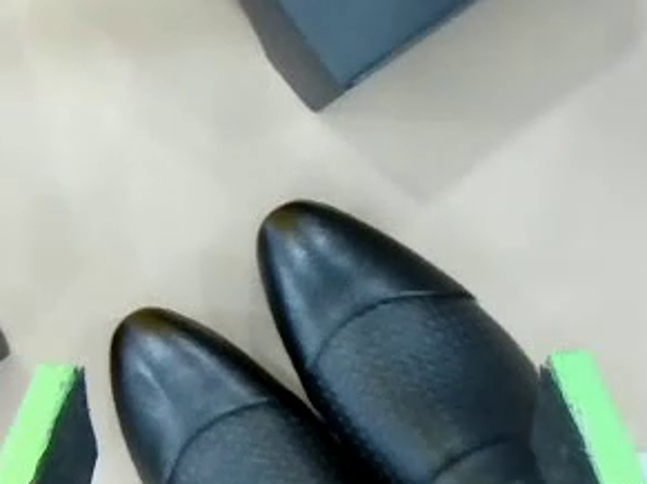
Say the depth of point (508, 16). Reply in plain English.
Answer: 39.9 cm from the camera.
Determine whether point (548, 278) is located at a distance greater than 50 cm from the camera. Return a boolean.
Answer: False
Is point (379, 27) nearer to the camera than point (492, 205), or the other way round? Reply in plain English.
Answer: The closer one is point (379, 27).
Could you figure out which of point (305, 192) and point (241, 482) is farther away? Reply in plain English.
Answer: Point (305, 192), by depth.
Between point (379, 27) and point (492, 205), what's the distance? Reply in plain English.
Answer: Somewhere around 10.7 cm.
